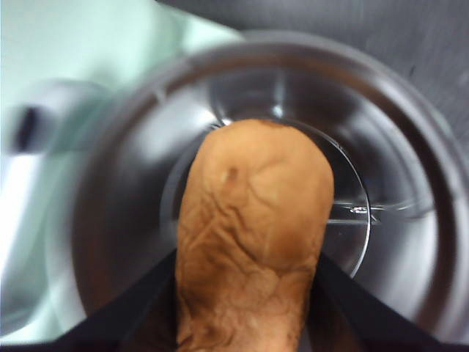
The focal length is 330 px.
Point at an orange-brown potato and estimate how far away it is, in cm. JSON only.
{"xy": [252, 235], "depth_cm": 8.4}
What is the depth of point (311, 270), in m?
0.09
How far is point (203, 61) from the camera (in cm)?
14.0
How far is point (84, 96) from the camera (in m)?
0.16
